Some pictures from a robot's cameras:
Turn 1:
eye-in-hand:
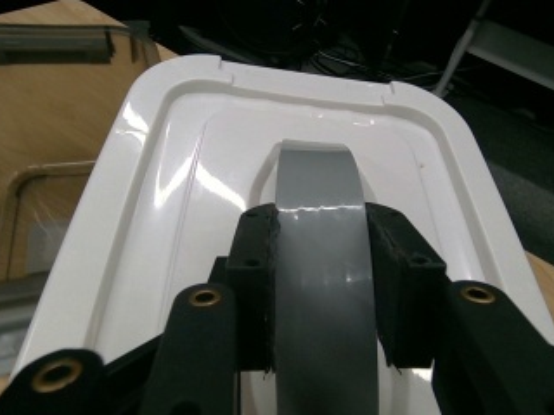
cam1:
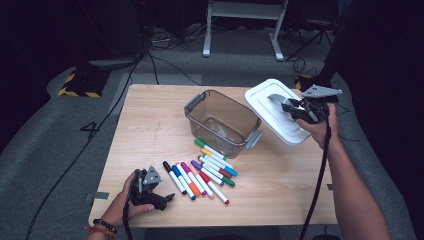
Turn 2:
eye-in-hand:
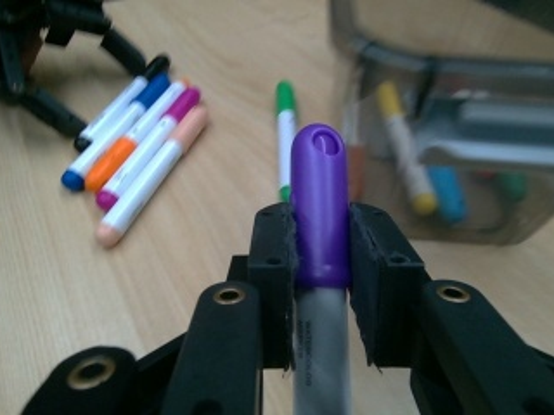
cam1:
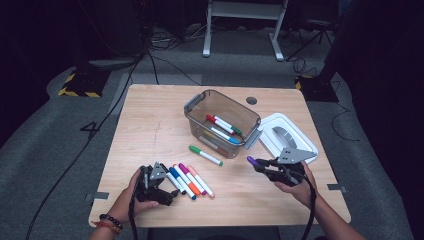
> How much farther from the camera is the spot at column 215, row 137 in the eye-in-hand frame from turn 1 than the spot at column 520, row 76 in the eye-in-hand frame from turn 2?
0.058 meters.
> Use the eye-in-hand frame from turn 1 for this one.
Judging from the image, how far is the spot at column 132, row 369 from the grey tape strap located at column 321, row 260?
0.046 meters.
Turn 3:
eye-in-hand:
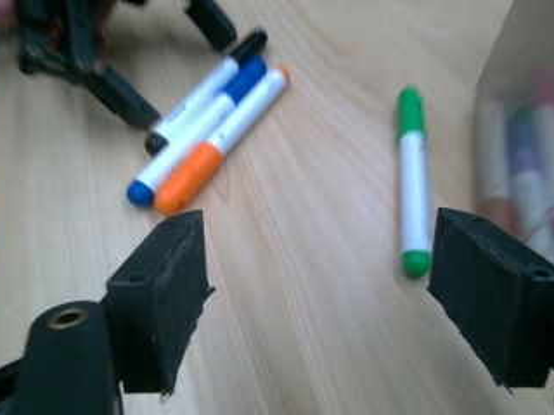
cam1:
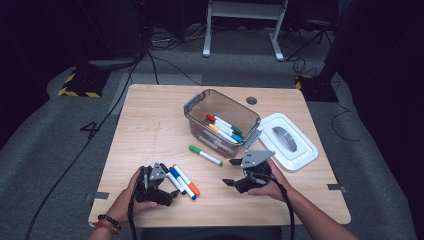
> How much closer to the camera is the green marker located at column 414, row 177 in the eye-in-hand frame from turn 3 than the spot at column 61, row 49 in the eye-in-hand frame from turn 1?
0.098 meters.
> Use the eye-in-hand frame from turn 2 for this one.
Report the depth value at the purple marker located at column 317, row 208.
0.106 meters.
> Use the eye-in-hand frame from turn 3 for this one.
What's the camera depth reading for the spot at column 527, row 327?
0.069 meters.
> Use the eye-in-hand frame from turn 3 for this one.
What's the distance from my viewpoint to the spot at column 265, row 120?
0.249 meters.
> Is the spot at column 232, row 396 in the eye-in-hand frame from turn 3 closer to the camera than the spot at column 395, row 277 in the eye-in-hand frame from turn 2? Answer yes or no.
No.
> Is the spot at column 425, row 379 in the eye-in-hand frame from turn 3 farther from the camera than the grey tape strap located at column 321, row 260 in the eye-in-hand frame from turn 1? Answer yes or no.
Yes.
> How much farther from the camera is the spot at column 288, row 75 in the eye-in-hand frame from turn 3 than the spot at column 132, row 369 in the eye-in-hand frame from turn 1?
0.199 meters.
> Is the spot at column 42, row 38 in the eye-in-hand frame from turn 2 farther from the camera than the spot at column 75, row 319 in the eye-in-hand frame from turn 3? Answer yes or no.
Yes.
